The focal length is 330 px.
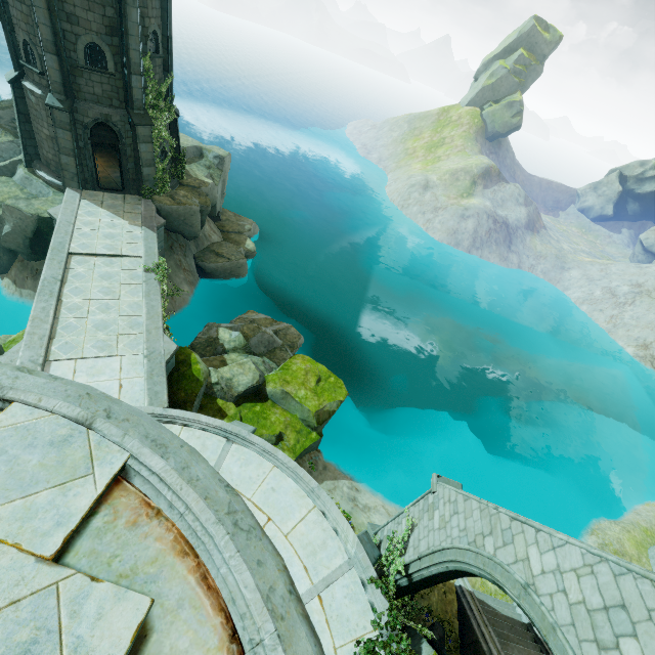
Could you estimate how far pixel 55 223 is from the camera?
16219 millimetres

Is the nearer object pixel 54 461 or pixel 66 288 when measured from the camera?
pixel 54 461

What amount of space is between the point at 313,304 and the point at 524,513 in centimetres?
2535

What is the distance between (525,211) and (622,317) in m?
18.9

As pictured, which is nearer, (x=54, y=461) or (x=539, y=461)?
(x=54, y=461)

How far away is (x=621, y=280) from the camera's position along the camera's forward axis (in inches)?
1575

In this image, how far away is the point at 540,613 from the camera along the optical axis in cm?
526

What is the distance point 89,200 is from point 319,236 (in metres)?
30.5

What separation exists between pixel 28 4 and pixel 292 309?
27.0 meters

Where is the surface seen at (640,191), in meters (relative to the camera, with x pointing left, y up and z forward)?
(-53.58, 23.24, 56.12)

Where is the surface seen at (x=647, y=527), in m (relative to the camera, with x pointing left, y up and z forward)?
(-18.62, -11.65, 19.06)

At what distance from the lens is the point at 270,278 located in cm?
3619

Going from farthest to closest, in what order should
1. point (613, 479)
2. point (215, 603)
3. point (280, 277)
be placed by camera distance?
point (280, 277) > point (613, 479) > point (215, 603)

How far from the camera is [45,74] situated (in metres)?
15.2

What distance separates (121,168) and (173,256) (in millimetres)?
5410

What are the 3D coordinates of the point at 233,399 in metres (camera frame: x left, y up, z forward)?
(4.07, -3.13, 14.23)

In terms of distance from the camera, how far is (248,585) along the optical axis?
6.46ft

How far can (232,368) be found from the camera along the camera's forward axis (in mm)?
15211

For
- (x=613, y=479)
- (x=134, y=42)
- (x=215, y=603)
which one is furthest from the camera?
(x=613, y=479)

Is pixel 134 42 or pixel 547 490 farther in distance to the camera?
pixel 547 490

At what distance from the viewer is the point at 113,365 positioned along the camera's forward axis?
11.4 m

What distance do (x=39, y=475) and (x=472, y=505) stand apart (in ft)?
28.1

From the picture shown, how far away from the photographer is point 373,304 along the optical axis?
1521 inches
